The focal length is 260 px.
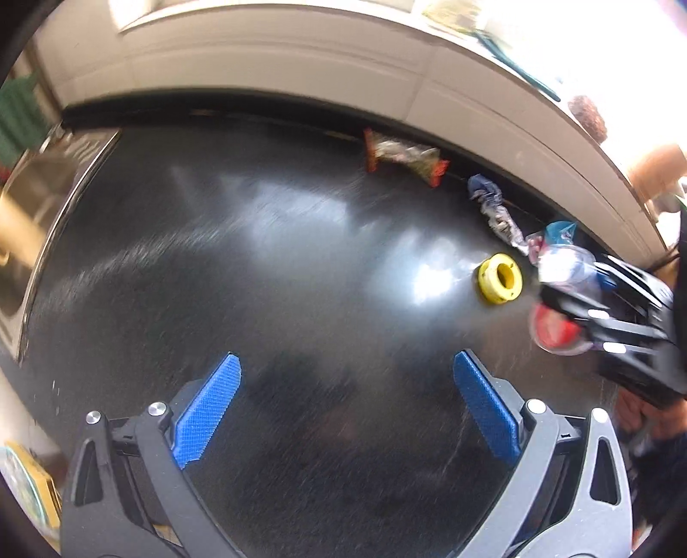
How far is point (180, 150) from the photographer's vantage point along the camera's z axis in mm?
270

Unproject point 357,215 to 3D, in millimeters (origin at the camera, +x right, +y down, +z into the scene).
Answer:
(14, -68, 277)

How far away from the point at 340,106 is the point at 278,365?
30.6cm

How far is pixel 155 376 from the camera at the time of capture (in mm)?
185

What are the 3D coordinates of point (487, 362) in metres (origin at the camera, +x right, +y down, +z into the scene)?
(0.156, 0.091, 0.247)

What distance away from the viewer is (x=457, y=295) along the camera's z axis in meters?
0.267

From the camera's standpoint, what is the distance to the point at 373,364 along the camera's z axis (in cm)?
22.8

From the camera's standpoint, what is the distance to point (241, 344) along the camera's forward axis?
0.698 feet

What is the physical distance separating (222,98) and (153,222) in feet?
0.655

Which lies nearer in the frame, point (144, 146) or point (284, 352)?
point (284, 352)

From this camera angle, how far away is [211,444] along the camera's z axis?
6.96 inches

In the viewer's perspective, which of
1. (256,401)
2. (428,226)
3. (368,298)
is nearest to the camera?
(256,401)

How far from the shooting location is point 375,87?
25.4 centimetres

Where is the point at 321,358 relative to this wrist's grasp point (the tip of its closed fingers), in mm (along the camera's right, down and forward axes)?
(-19, 33, 91)

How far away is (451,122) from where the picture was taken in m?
0.272

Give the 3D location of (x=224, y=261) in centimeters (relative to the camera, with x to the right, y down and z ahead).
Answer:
(-11.4, -1.7, 23.5)

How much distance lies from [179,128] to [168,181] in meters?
0.110

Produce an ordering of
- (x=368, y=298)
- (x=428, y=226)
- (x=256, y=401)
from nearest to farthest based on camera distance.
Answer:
(x=256, y=401), (x=368, y=298), (x=428, y=226)

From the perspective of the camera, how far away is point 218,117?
0.982 feet

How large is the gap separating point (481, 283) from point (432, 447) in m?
0.184

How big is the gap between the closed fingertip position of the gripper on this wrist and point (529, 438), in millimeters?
96

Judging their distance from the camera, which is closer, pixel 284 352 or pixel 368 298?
pixel 284 352

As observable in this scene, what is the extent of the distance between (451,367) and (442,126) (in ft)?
0.945

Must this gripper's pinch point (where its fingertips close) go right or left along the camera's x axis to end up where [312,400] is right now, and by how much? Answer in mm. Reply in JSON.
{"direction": "left", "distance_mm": 26}

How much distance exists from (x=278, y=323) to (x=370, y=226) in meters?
0.137

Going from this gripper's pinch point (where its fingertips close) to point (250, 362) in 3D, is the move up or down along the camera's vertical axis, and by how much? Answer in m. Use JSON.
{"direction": "down", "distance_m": 0.037}

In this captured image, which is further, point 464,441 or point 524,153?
point 524,153
